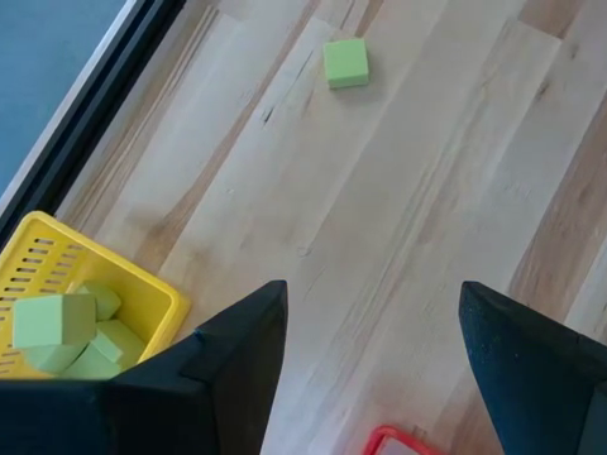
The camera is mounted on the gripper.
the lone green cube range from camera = 298 millimetres
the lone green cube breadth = 32 millimetres
